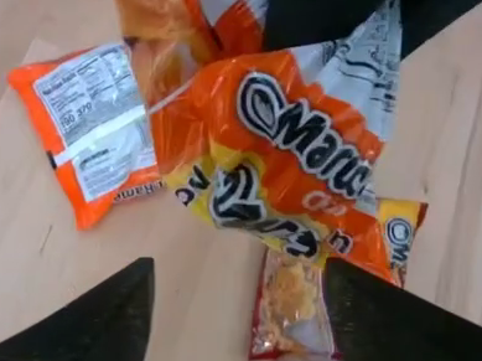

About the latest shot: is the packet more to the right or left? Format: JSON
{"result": "left"}
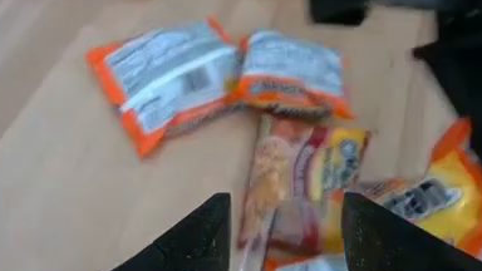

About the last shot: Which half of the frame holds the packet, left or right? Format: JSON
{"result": "left"}
